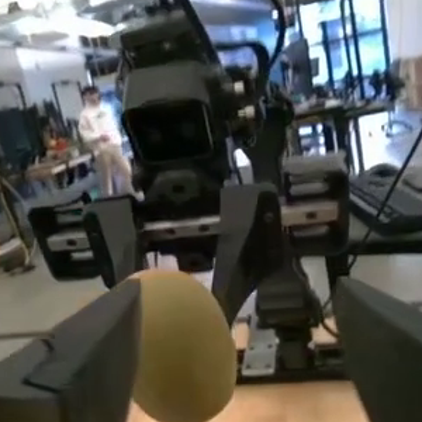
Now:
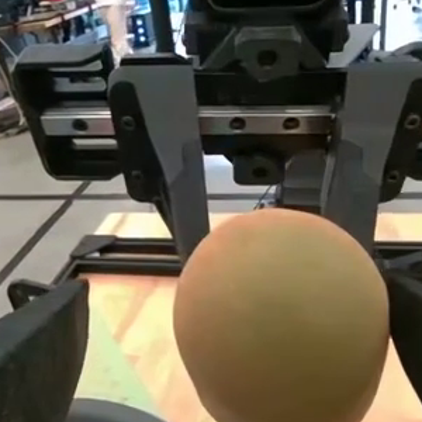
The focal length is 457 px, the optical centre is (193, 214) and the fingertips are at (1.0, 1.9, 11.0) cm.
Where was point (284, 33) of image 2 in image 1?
[185, 173]
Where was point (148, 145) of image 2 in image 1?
[106, 249]
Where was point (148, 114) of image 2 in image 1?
[105, 230]
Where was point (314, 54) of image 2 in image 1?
[211, 183]
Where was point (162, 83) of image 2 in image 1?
[114, 211]
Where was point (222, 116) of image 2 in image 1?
[160, 227]
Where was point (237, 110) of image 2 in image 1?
[169, 223]
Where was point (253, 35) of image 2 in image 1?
[167, 176]
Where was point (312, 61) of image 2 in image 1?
[211, 187]
